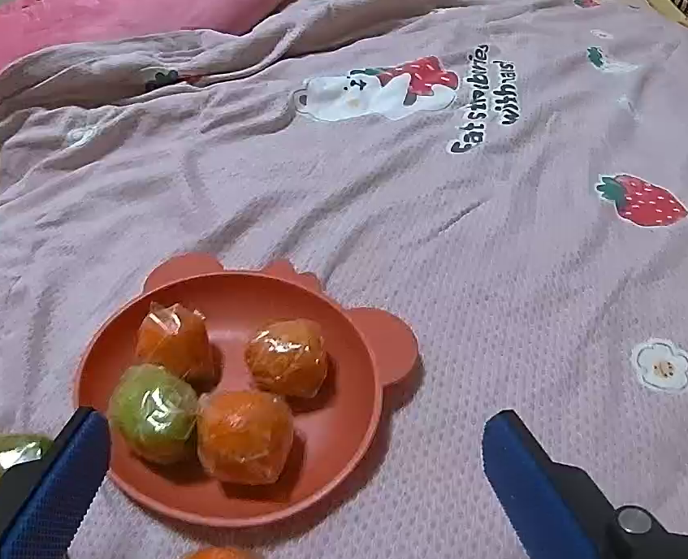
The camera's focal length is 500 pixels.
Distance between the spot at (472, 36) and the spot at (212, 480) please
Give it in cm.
56.7 centimetres.

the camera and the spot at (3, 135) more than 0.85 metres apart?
No.

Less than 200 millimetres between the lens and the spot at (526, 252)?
No.

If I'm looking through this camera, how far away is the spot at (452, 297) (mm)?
262 millimetres.

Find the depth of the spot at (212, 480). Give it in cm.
20.8 centimetres.

